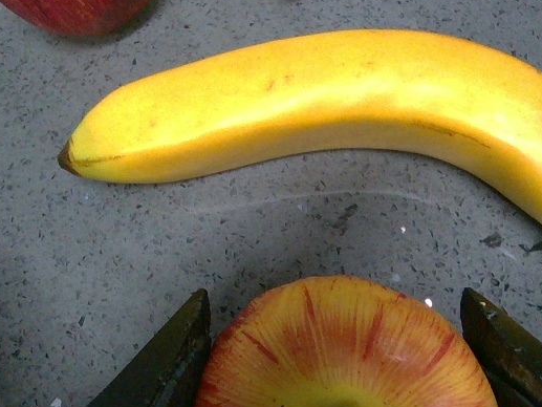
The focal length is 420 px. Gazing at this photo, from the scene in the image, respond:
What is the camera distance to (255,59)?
0.440 ft

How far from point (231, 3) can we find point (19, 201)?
123 mm

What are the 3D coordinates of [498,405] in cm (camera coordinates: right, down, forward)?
(4.2, 3.7, 7.4)

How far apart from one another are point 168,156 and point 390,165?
0.08 m

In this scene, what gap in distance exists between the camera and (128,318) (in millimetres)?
143

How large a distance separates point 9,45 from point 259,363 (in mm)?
193

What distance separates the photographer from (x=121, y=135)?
5.36 inches

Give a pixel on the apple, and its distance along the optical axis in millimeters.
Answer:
[342,372], 70 millimeters

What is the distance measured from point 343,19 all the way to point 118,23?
0.10 metres

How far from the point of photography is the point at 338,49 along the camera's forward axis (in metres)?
0.13

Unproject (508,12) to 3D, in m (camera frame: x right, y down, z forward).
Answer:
(0.105, -0.085, 0.180)

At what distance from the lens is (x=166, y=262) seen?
0.15 m

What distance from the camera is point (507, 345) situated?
73 mm

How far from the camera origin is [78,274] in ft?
0.49

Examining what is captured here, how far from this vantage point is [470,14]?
0.593 feet

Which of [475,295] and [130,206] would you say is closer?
[475,295]

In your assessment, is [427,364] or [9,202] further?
[9,202]
